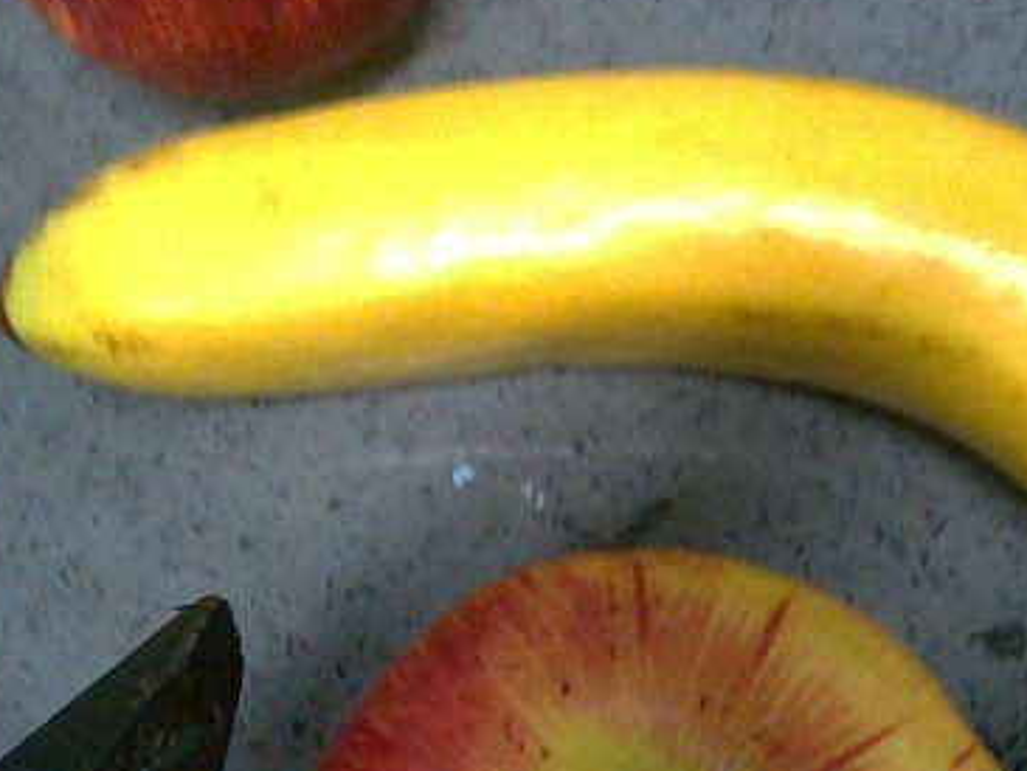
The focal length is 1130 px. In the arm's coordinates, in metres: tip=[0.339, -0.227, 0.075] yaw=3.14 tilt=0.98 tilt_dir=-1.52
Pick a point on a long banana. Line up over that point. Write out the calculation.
Long banana: at (755, 249)
Going straight down, the gripper lands at: (685, 615)
Gap right in the image ≈ 0.010 m
Gap up in the image ≈ 0.050 m
Image right, in the arm's axes = (cos(yaw), sin(yaw)) = (cos(3.14), sin(3.14)) = (-1.000, 0.002)
Image up, in the arm's axes = (-sin(yaw), cos(yaw)) = (-0.002, -1.000)
Move = gap right * image right + gap up * image up = 0.010 * (-1.000, 0.002) + 0.050 * (-0.002, -1.000) = (-0.010, -0.050) m
New position = tip + move = (0.339, -0.227) + (-0.010, -0.050) = (0.329, -0.277) m
Distance to move = sqrt((-0.010)^2 + (-0.050)^2) = 0.051 m
Lined up already (within 0.02 m)? 0.051 >= 0.02, so no
